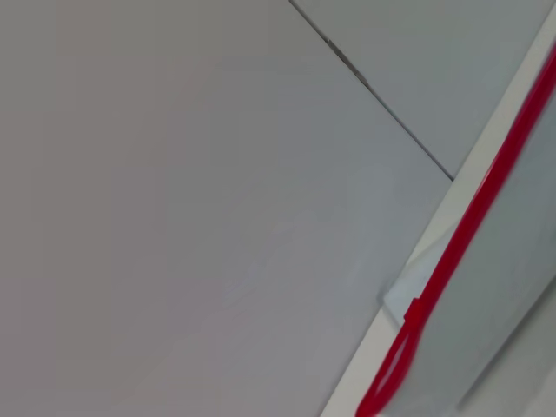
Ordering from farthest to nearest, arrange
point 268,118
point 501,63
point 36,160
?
point 501,63
point 268,118
point 36,160

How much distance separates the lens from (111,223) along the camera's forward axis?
1.069ft

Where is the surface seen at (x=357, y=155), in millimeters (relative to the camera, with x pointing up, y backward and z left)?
(43, -414, -67)

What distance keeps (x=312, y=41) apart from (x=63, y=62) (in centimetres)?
17.4

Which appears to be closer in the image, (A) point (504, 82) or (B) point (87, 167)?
(B) point (87, 167)

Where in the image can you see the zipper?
[460,235]

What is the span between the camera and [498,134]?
0.456m

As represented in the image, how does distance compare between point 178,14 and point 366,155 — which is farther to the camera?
point 366,155

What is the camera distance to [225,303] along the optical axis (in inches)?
14.59

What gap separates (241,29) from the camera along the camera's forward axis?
36.4cm

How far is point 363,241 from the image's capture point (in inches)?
16.65

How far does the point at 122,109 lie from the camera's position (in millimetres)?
327

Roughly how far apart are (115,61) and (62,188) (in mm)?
83

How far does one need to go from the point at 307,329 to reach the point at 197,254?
0.363 feet

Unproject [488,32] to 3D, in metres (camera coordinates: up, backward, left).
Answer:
(0.156, -0.466, -0.188)

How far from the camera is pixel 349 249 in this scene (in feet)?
1.370

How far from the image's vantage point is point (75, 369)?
0.321m

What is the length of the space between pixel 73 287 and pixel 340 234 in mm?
198
